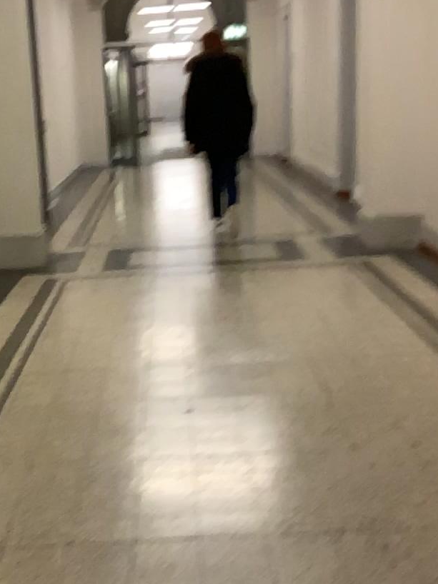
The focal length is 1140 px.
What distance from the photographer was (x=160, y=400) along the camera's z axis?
4.86 meters

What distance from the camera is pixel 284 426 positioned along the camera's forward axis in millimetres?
4449

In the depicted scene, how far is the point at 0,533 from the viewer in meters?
3.46

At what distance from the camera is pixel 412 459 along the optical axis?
13.2 feet
